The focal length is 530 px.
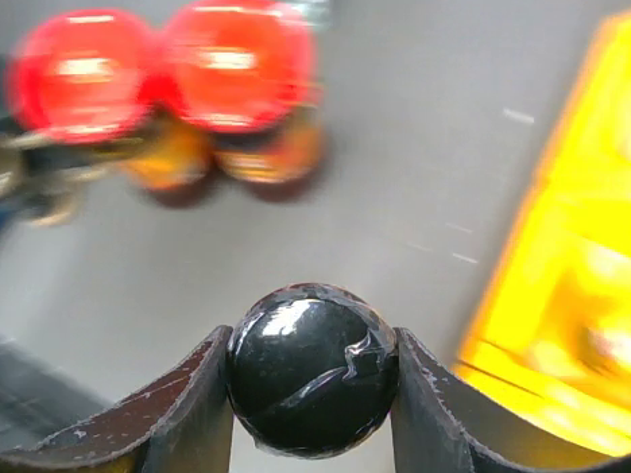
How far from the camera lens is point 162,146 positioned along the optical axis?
0.970 ft

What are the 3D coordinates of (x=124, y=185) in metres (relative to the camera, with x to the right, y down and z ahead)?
(-0.137, -0.036, 0.385)

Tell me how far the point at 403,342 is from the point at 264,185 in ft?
0.852

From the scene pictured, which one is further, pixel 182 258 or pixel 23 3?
pixel 23 3

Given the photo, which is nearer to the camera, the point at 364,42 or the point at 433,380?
the point at 433,380

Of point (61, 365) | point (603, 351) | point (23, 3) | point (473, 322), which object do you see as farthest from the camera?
point (23, 3)

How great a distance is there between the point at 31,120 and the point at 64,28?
1.86 inches

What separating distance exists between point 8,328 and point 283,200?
0.701 ft

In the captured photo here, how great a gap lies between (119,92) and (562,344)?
0.957 ft

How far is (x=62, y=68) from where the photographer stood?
253mm

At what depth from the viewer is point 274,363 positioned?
118 mm

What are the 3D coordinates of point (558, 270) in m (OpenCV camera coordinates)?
(0.156, 0.022, 0.334)

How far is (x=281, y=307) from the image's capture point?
121 mm

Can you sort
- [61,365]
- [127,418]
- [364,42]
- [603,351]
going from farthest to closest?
[364,42] > [61,365] > [603,351] > [127,418]

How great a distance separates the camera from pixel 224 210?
37.3 cm

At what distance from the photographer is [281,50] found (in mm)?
247

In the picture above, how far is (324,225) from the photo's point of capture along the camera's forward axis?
36.3 cm

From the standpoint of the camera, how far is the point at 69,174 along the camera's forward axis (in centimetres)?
37.2

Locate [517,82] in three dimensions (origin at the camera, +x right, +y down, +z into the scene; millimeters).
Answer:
(141, -107, 371)

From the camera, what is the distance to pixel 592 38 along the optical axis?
0.372 meters

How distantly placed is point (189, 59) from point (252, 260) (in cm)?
15.2

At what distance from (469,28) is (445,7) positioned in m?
0.025

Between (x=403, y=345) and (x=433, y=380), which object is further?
(x=403, y=345)
